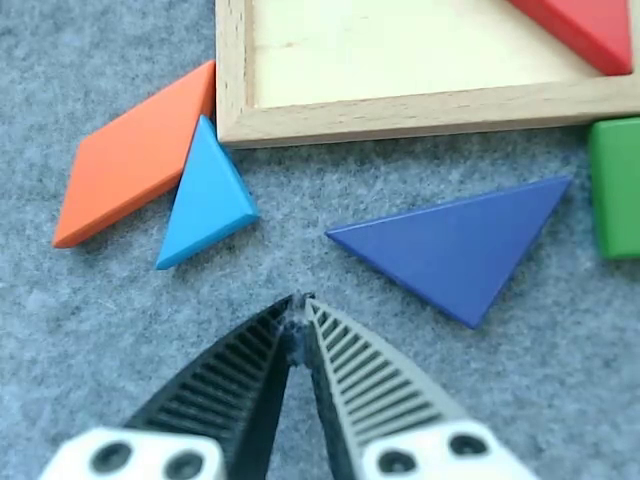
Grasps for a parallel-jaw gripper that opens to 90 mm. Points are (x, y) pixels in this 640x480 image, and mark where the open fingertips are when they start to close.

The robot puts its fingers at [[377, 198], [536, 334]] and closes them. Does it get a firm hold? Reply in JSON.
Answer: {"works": false, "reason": "slips"}

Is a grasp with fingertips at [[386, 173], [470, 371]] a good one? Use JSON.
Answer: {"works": true}

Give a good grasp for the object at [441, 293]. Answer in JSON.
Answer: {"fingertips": [[431, 166], [477, 365]]}

